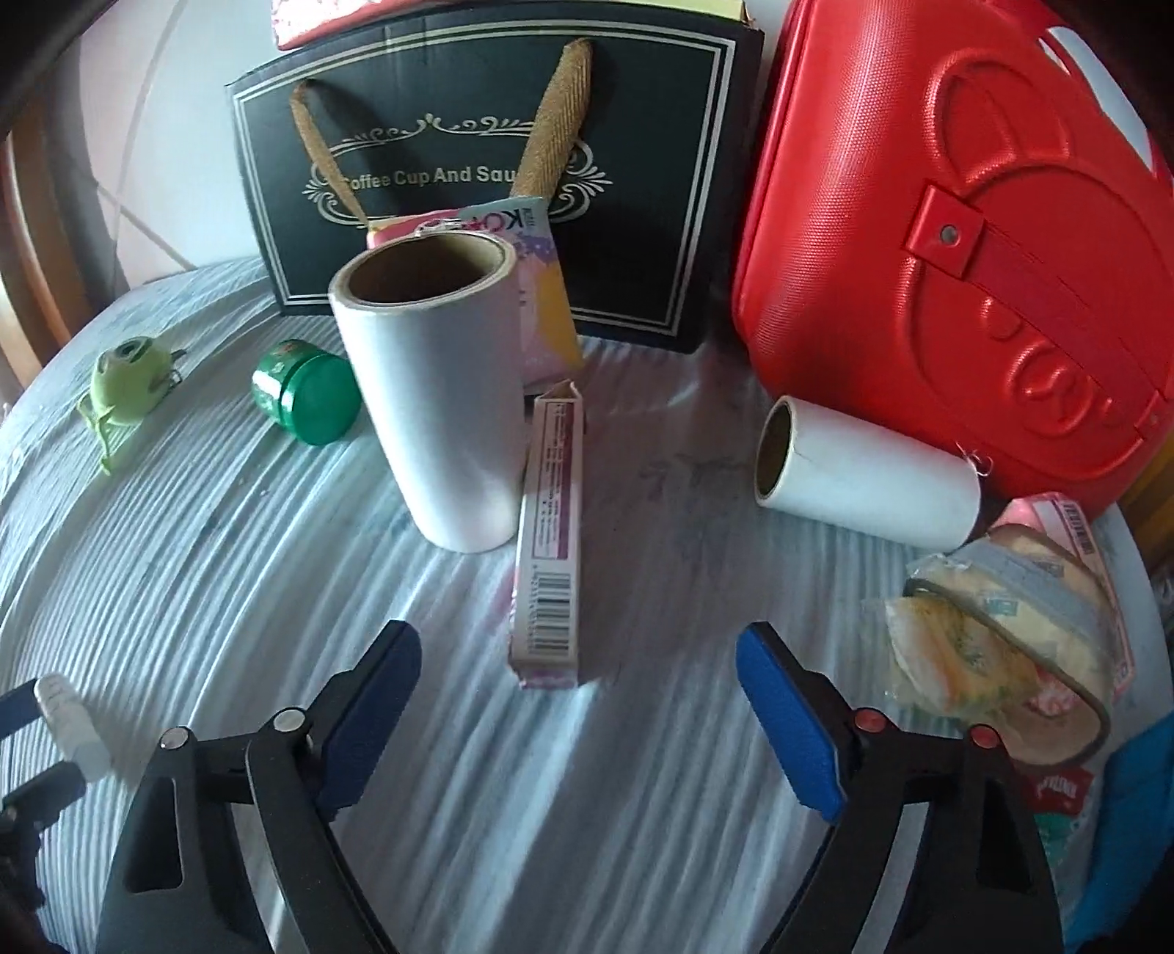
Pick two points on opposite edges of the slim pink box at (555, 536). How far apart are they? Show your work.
Physical size ≈ 1.8 cm
Edge pixels: (518, 535), (579, 537)
Size in pixels = sqrt((579 - 518)^2 + (537 - 535)^2) = 61 px
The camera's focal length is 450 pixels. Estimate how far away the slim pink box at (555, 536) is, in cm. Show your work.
Depth = focal length * physical size / size in pixels = 450 * 1.8 / 61 = 13.3 cm
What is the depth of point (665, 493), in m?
0.176
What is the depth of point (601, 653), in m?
0.139
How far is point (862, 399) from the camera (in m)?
0.157
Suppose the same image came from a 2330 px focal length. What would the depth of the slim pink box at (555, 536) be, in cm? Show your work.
Depth = focal length * physical size / size in pixels = 2330 * 1.8 / 61 = 68.8 cm
